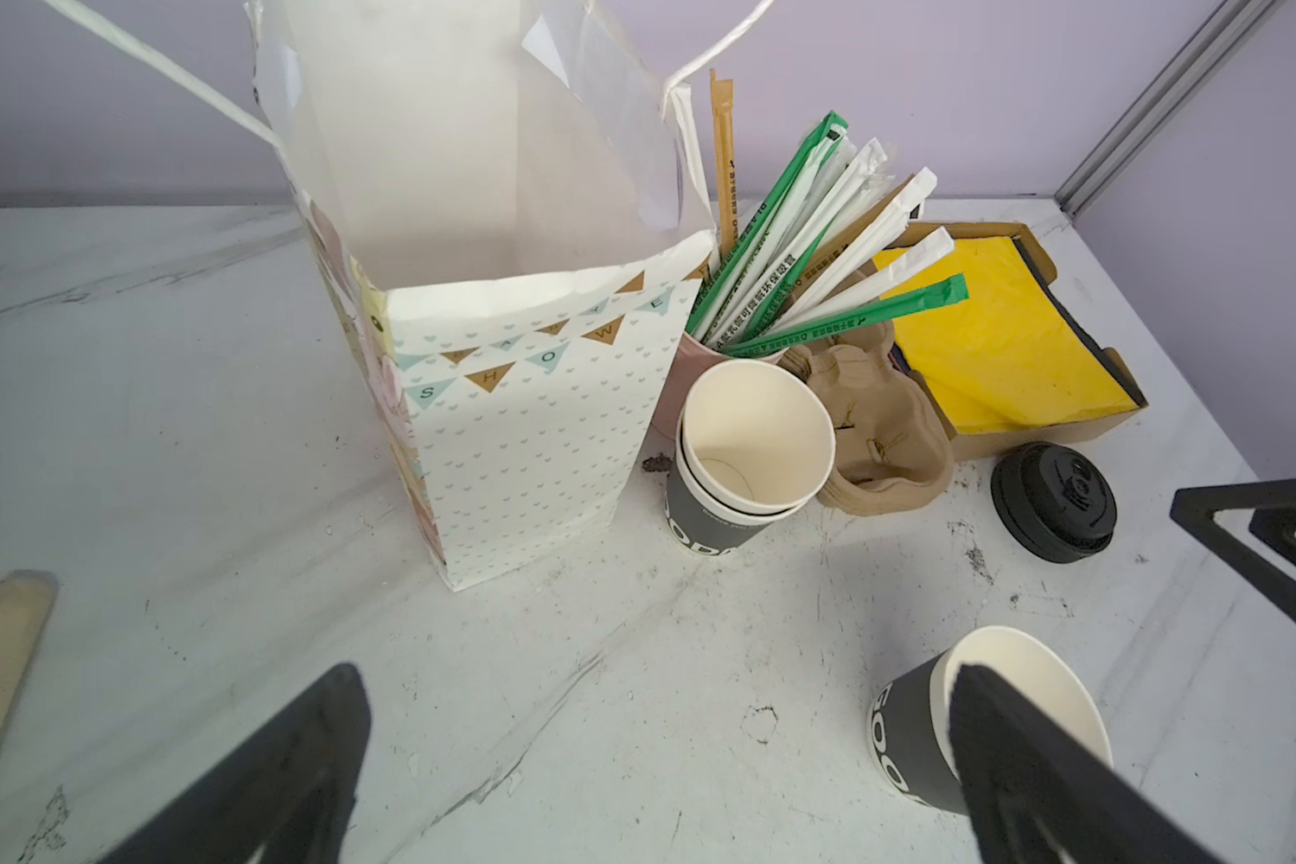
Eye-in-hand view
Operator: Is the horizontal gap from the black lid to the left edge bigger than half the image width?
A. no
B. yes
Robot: B
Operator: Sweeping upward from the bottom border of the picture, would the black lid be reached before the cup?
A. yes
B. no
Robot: B
